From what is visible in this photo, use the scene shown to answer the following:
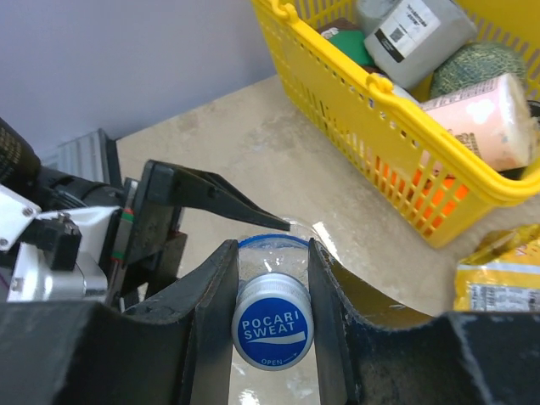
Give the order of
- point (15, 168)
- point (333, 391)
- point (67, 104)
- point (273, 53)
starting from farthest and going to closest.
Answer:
point (67, 104) → point (273, 53) → point (15, 168) → point (333, 391)

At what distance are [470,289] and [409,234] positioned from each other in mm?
106

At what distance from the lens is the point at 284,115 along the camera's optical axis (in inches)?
24.28

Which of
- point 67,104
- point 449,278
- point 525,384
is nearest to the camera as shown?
point 525,384

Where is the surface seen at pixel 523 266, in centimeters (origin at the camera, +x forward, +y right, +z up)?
(38.4, 30.0, -7.5)

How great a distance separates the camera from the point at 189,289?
9.0 cm

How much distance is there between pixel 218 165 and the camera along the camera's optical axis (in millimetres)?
595

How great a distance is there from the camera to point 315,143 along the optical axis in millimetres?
575

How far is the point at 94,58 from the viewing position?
1.856 feet

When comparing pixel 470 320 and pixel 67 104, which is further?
pixel 67 104

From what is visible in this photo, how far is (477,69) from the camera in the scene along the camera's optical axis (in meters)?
0.427

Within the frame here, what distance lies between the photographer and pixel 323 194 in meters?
0.528

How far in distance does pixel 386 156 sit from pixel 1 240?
1.187 ft

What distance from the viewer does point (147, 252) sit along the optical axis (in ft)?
0.690

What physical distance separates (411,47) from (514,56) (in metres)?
0.130

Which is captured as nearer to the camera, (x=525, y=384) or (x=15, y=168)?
(x=525, y=384)

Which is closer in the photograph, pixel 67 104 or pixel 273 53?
pixel 273 53

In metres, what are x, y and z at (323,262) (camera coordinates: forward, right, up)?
(0.111, 0.018, -0.020)

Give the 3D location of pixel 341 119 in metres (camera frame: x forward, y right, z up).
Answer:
(0.445, 0.096, 0.111)

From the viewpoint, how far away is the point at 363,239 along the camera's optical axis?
48.1 centimetres

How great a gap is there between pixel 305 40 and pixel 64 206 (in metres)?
0.285

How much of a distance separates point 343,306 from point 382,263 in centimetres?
41.3

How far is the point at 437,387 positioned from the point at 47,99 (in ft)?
2.387
